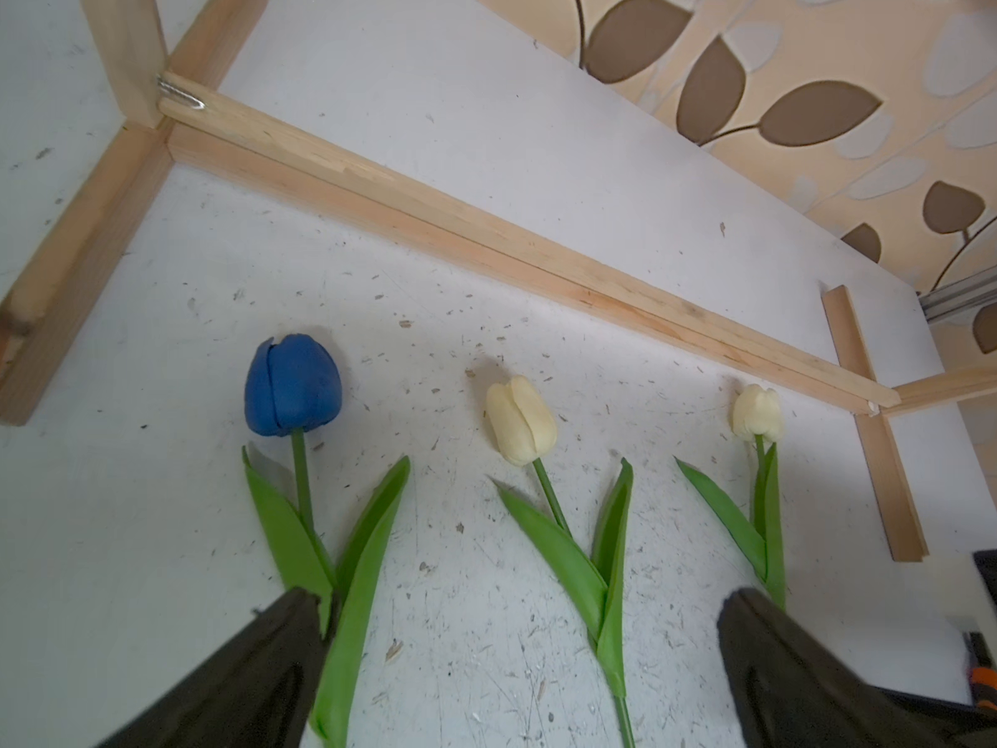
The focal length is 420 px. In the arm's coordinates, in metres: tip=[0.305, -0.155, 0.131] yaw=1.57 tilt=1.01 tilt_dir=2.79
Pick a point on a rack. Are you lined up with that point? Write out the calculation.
Rack: at (510, 239)
Going straight down, the gripper lands at: (399, 601)
Gap right in the image ≈ 0.031 m
Gap up in the image ≈ 0.175 m
Image right, in the arm's axes = (cos(yaw), sin(yaw)) = (cos(1.57), sin(1.57)) = (0.001, 1.000)
Image up, in the arm's axes = (-sin(yaw), cos(yaw)) = (-1.000, 0.001)
Move = gap right × image right + gap up × image up = 0.031 × (0.001, 1.000) + 0.175 × (-1.000, 0.001) = (-0.175, 0.031) m
New position = tip + move = (0.305, -0.155) + (-0.175, 0.031) = (0.130, -0.124) m
Distance to move = √((-0.175)² + 0.031²) = 0.178 m
Lined up (within 0.02 m)? 0.178 ≥ 0.02, so no
